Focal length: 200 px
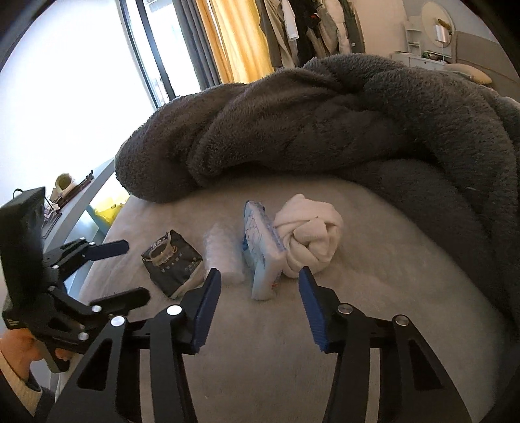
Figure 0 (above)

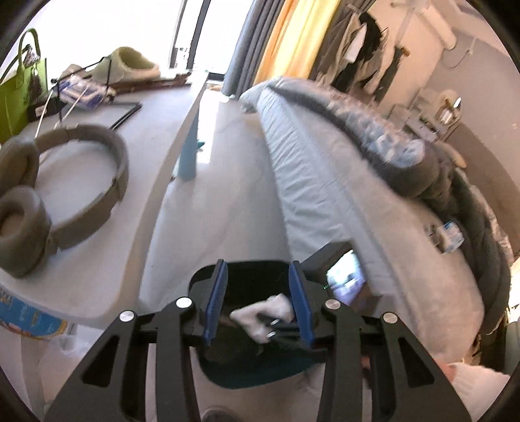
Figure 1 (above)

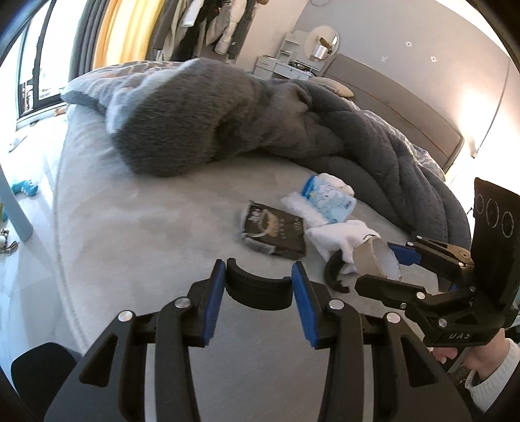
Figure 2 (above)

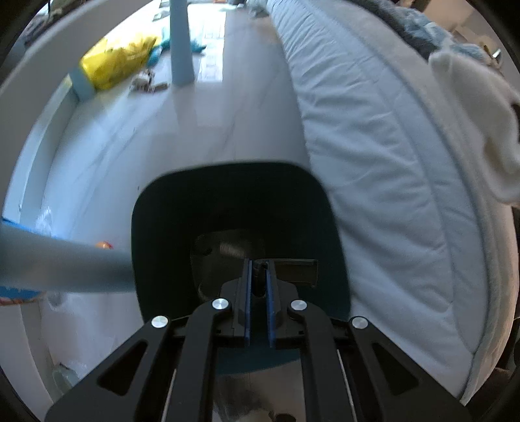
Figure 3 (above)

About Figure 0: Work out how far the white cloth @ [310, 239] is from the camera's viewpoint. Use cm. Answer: about 14.3 cm
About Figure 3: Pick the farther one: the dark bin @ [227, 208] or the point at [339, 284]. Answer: the dark bin @ [227, 208]
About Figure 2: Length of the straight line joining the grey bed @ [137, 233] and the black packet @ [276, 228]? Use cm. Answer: about 13.7 cm
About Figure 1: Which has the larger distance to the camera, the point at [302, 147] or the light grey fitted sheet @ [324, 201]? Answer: the point at [302, 147]
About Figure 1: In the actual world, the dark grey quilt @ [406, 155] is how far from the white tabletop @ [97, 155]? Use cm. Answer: about 54.6 cm
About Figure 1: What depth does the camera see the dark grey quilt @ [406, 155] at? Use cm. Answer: about 33.3 cm
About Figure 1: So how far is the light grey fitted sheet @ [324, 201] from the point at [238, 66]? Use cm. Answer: about 163.3 cm
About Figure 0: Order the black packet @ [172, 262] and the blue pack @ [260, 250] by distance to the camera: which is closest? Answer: the blue pack
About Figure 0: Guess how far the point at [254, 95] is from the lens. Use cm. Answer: about 20.6 cm
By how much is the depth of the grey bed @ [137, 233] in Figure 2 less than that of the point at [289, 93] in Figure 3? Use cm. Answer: 49.6 cm
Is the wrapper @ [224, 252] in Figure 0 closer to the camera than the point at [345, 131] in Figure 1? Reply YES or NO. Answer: YES
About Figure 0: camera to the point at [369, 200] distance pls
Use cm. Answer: about 21.9 cm
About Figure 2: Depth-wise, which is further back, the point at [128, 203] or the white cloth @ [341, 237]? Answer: the white cloth @ [341, 237]
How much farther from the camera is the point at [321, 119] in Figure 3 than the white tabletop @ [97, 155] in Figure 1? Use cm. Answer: 12.6 cm
